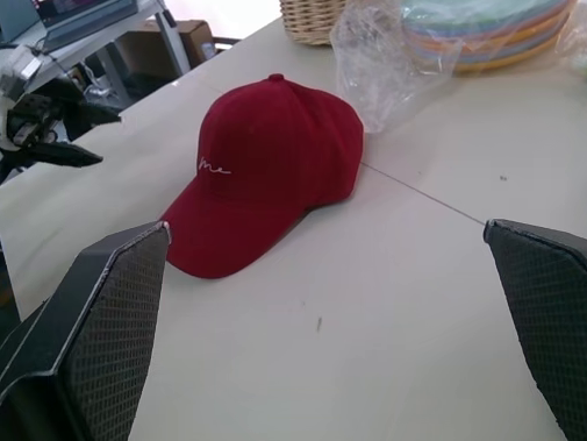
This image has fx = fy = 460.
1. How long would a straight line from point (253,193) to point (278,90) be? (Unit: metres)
0.107 metres
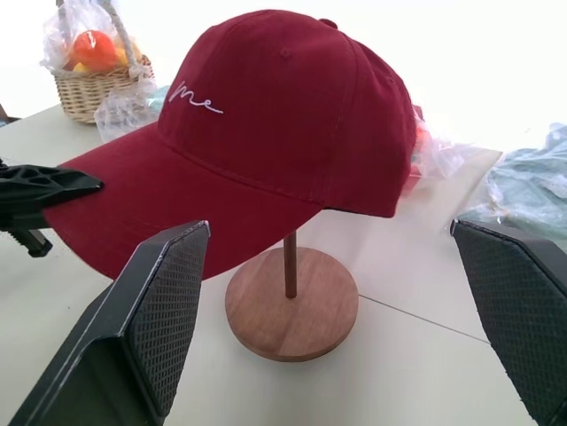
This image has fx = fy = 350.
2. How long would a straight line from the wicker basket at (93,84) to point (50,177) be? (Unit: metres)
0.584 metres
